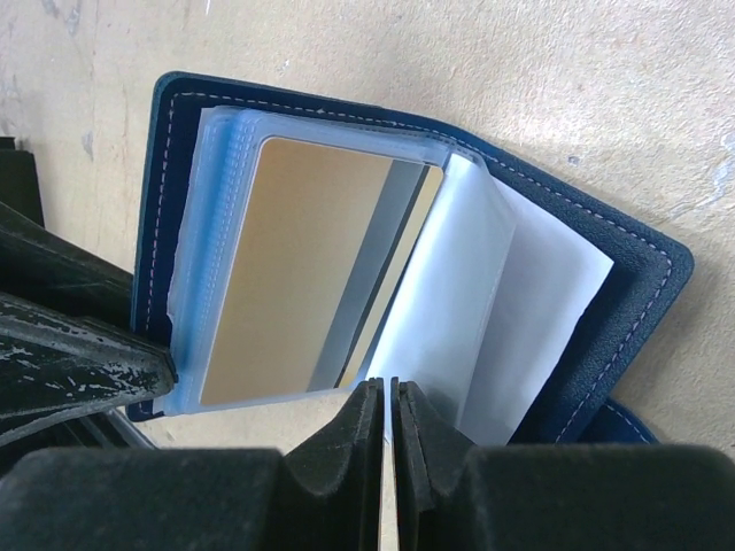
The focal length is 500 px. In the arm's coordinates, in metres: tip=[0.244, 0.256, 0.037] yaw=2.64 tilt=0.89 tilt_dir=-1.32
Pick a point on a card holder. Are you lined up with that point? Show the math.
Card holder: at (651, 258)
Going straight down, the gripper lands at: (404, 363)
Offset right in the picture ≈ 0.063 m
Offset up in the picture ≈ 0.038 m
Picture right, in the arm's axes = (cos(yaw), sin(yaw)) = (cos(2.64), sin(2.64)) = (-0.877, 0.481)
Picture up, in the arm's axes = (-sin(yaw), cos(yaw)) = (-0.481, -0.877)
Move = offset right × picture right + offset up × picture up = 0.063 × (-0.877, 0.481) + 0.038 × (-0.481, -0.877) = (-0.074, -0.003) m
Goal = tip + move = (0.244, 0.256) + (-0.074, -0.003) = (0.170, 0.253) m
Distance to move = √((-0.074)² + (-0.003)²) = 0.074 m
Lined up (within 0.02 m)? 0.074 ≥ 0.02, so no
